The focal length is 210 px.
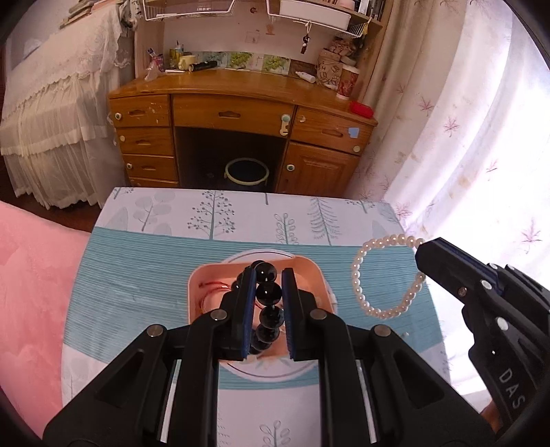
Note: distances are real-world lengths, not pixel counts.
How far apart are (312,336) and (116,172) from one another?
1.241 m

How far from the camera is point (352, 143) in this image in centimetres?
81.6

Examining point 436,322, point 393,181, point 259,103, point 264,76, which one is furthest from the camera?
point 264,76

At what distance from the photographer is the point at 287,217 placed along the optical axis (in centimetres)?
39.8

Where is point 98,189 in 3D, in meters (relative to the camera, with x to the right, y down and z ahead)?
(-0.940, -0.146, 0.872)

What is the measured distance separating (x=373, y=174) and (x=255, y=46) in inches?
37.98

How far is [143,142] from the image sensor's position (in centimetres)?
82.4

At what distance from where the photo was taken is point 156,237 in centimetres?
32.1

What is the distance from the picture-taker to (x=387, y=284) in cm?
33.0

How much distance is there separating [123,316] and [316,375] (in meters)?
0.281

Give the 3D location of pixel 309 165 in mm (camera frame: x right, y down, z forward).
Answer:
(180, -226, 919)

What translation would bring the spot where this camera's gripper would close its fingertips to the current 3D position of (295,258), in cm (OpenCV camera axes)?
(3.6, 2.3, 15.8)

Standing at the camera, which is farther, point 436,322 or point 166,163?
point 166,163

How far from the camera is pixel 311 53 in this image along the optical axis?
0.941m

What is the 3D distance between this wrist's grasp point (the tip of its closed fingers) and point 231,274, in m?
0.173

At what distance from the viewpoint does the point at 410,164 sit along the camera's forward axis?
1.774ft

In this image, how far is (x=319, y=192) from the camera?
103.0cm

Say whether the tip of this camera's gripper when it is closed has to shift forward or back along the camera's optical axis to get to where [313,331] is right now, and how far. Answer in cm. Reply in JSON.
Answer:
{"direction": "back", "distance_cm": 5.8}

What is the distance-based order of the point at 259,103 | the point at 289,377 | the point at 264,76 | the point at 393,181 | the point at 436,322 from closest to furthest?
the point at 289,377 < the point at 436,322 < the point at 393,181 < the point at 259,103 < the point at 264,76

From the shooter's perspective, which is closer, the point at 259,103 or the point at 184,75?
the point at 259,103

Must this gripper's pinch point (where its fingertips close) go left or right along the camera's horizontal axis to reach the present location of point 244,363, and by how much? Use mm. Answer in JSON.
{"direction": "left", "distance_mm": 32}

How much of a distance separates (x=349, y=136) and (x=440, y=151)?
41.6 centimetres

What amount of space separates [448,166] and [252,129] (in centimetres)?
71.3

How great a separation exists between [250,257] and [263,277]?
8.37 inches

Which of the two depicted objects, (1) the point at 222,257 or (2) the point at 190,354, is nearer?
(2) the point at 190,354

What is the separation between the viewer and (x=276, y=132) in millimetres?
805

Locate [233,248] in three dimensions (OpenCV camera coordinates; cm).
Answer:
(-5.8, 5.2, 33.6)
